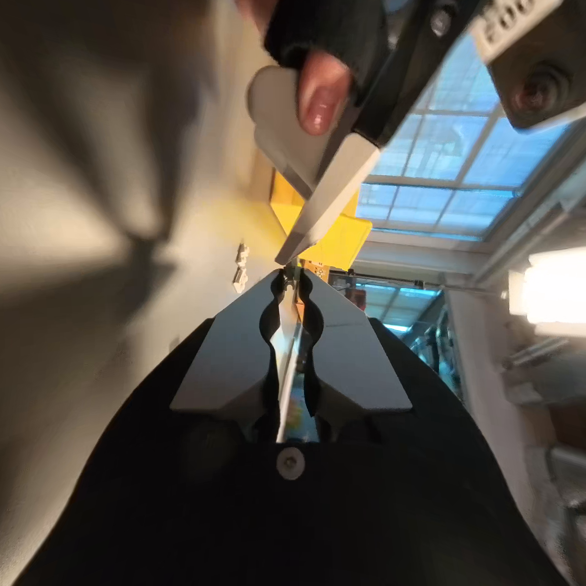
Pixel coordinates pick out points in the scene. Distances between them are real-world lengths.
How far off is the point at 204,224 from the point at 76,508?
11.9 centimetres

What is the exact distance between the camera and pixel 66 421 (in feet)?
0.244

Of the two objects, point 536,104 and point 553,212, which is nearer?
point 536,104

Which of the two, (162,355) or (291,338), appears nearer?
(162,355)

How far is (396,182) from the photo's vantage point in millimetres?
3107

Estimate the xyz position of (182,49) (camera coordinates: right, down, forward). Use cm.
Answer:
(-4.5, -10.0, 10.1)

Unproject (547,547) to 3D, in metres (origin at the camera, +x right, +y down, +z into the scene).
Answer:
(1.937, 1.942, 1.875)

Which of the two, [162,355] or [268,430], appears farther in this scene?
[268,430]

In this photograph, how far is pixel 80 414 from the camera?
0.258 ft

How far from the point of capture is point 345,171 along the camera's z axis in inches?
3.91

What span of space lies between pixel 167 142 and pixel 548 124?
19.0 cm

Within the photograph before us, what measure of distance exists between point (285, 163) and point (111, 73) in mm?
81

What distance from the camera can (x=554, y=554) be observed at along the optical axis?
183.6cm

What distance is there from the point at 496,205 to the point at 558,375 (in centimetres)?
208.6

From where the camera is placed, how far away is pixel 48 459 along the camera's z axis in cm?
7.1

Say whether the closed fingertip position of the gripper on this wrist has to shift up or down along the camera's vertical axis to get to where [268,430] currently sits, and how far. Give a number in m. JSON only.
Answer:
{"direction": "down", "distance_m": 0.174}

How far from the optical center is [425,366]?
0.076m

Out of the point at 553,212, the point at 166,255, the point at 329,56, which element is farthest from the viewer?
the point at 553,212

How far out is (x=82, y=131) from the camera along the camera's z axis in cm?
6.8

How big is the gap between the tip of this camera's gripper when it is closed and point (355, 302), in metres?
4.477

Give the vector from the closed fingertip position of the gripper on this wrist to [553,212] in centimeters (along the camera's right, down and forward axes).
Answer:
(242.8, -73.2, 213.5)

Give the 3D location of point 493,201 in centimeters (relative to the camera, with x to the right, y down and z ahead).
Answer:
(249.1, -113.4, 306.1)

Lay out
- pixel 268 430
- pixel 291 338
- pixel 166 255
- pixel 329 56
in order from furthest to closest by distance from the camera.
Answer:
pixel 291 338, pixel 268 430, pixel 166 255, pixel 329 56

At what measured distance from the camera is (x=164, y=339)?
0.116 meters

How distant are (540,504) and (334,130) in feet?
11.148

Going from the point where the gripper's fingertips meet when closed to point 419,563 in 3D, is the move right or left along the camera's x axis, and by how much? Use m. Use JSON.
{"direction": "right", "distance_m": 0.020}

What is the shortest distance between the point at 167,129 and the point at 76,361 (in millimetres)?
91
